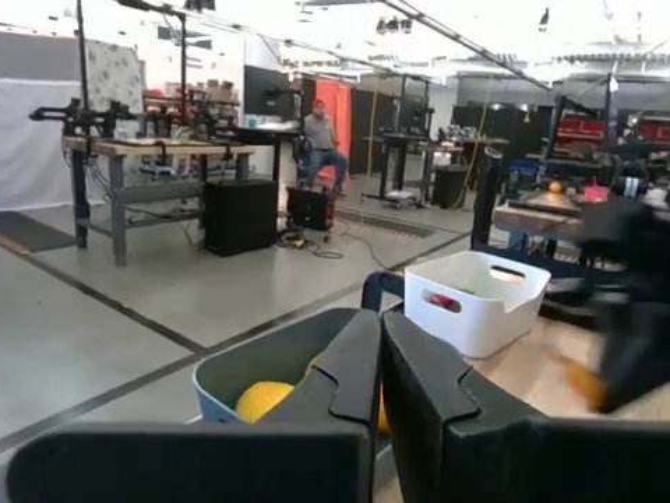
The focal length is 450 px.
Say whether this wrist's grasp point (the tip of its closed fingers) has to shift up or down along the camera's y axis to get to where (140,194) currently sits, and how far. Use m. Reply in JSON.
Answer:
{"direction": "up", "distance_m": 0.458}

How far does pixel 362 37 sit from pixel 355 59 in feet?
0.901

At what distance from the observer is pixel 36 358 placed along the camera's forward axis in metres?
2.070

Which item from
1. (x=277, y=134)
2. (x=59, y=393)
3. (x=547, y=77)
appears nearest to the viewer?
(x=59, y=393)

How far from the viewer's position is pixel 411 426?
76 mm

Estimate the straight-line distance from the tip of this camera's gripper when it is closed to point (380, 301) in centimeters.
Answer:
59.4

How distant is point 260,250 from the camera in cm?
391.1

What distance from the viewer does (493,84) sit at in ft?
16.806

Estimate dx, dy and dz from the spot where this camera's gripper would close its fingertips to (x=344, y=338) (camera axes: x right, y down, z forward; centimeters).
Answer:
(-1.0, -0.3, -2.3)

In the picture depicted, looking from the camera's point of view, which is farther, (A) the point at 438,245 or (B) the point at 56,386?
(A) the point at 438,245

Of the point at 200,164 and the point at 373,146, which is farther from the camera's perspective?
the point at 373,146

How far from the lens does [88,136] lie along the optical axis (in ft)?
11.467

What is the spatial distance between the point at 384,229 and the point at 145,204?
2373 mm

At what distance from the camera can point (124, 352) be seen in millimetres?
2174

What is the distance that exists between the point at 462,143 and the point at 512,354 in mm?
5021

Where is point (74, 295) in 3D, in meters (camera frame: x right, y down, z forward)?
(-1.600, 0.270, 2.786)

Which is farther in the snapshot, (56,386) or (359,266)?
(359,266)

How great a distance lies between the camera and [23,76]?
4.318 meters

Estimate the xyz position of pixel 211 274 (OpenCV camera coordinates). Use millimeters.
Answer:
(-898, 168, 3306)

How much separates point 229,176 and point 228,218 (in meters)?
0.579

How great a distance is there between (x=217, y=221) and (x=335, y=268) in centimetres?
104.2

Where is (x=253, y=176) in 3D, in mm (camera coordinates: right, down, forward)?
(-747, -684, 4166)

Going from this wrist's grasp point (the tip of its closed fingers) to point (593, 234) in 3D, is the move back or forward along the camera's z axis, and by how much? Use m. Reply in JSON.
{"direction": "forward", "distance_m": 0.202}

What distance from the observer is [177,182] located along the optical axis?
12.298ft

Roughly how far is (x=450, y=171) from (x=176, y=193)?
3.238 m

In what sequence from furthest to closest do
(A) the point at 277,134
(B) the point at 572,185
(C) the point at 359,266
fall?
1. (A) the point at 277,134
2. (C) the point at 359,266
3. (B) the point at 572,185

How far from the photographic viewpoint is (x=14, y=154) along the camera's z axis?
4408mm
